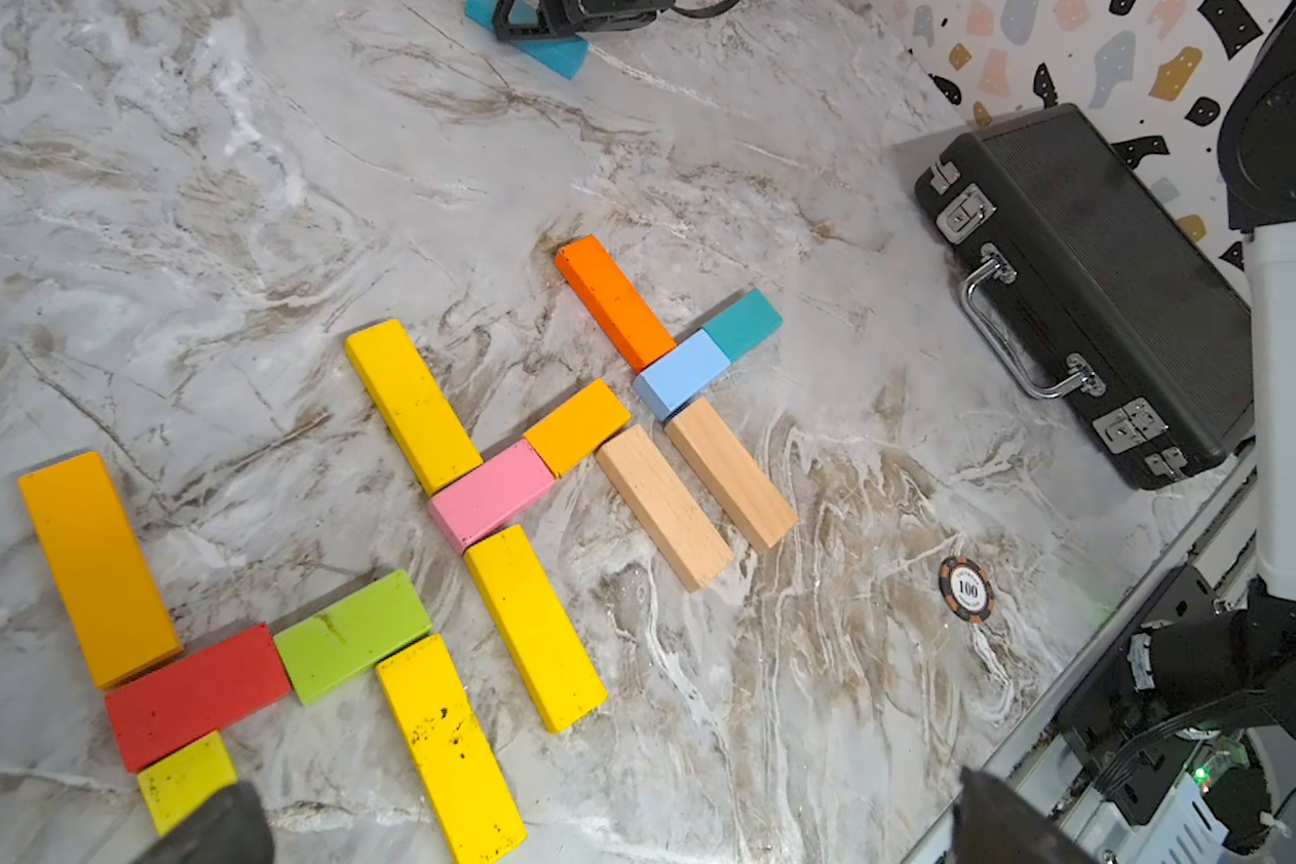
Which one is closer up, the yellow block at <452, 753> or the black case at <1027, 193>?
The yellow block

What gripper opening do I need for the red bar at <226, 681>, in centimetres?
Around 2.9 cm

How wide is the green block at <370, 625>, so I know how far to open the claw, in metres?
Around 0.031 m

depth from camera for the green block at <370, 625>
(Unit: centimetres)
Around 30.6 cm

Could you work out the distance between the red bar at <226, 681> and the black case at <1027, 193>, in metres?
Around 0.610 m

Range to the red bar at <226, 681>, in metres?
Around 0.278 m

